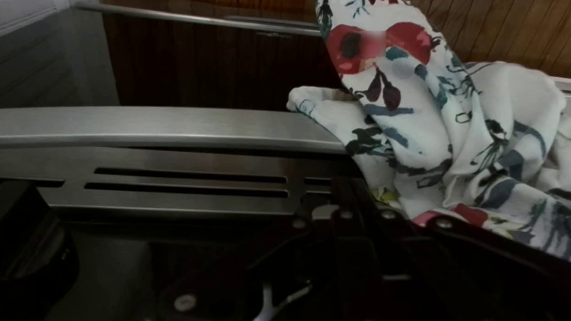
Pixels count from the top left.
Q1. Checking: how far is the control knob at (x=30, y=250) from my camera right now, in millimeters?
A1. 165

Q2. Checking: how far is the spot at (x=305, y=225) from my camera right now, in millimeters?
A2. 118

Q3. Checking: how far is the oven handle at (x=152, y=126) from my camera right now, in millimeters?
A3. 216

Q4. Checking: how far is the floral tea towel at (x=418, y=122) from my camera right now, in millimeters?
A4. 230

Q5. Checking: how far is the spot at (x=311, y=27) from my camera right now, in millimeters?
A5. 810

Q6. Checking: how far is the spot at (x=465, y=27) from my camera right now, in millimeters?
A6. 929

